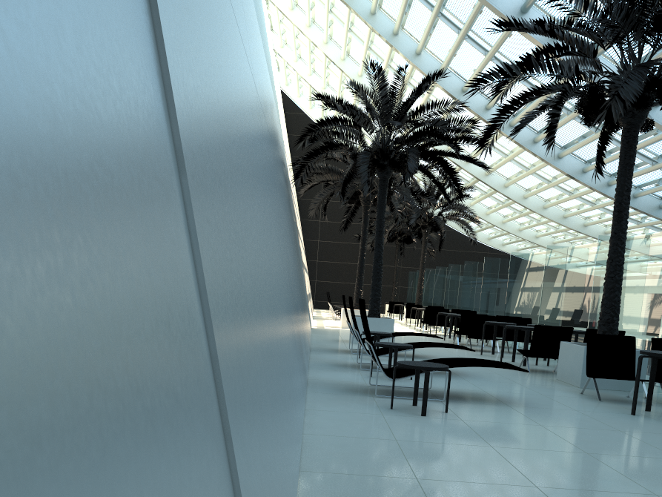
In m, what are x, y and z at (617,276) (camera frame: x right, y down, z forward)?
(4.55, 0.45, 10.46)

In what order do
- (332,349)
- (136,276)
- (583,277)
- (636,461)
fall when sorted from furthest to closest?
(583,277) > (332,349) > (636,461) > (136,276)

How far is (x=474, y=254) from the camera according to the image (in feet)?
135

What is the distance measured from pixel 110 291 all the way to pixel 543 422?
650 cm

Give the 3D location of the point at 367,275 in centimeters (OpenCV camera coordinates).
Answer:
(227, 170, 4084)

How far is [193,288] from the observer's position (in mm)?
1664

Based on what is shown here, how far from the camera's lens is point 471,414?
270 inches

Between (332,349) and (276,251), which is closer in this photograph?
(276,251)

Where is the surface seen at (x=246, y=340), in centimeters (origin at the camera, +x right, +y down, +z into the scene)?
(-32, 35, 245)

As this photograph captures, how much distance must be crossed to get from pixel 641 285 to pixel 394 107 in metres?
6.91

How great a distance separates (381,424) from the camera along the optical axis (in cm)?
595

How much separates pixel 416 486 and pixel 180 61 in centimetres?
305

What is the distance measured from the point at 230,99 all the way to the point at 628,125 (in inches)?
347

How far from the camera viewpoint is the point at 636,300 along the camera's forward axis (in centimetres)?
1205

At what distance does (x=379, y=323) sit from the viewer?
15.5m

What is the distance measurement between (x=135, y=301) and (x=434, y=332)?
22272mm

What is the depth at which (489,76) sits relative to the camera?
34.9ft

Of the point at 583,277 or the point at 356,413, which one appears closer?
the point at 356,413

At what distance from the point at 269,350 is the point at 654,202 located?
2214 cm

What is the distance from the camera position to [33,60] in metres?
0.87

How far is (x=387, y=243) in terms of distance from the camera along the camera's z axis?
41.0 m

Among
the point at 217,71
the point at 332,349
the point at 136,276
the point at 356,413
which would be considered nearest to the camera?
the point at 136,276

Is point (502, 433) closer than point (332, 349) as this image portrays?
Yes
